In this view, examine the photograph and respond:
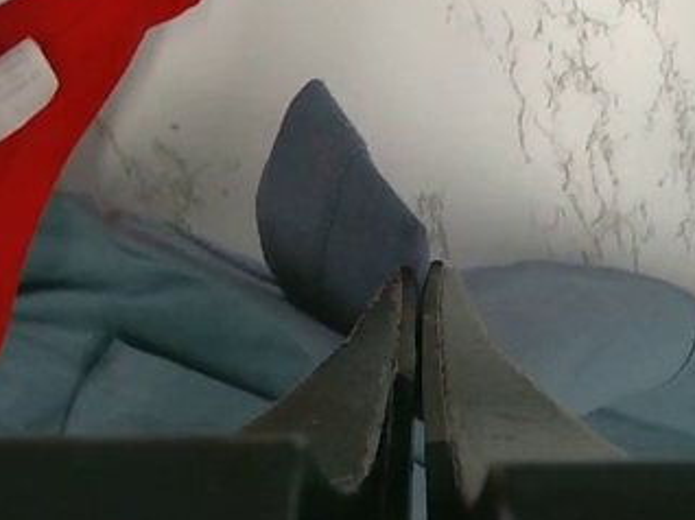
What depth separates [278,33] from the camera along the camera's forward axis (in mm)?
342

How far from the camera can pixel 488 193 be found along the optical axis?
0.374 metres

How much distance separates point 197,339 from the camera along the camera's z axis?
0.319 m

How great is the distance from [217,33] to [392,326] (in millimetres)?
247

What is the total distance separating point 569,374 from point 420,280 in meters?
0.256

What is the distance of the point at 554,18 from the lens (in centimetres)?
38.6

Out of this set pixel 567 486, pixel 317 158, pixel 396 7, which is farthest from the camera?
pixel 396 7

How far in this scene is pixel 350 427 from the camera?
84 millimetres

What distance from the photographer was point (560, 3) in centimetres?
38.8

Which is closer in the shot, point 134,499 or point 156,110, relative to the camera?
point 134,499

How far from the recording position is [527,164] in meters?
0.381

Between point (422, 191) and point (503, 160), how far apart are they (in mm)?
43

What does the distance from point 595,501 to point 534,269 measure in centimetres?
34.8

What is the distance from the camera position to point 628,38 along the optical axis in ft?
1.315

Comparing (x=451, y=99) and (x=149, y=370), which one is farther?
(x=451, y=99)

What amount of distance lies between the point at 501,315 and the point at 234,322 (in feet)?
0.380

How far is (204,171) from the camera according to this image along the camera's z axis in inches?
13.09

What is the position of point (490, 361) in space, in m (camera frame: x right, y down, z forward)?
(0.017, 0.012, 0.101)

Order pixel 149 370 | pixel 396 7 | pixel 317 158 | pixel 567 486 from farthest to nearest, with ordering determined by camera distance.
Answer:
1. pixel 396 7
2. pixel 149 370
3. pixel 317 158
4. pixel 567 486

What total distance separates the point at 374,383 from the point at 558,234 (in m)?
0.307

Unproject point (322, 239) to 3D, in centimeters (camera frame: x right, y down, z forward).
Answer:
(-0.6, -0.5, 20.6)

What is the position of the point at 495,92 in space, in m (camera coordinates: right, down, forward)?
(0.066, -0.075, 0.376)

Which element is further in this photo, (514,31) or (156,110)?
(514,31)
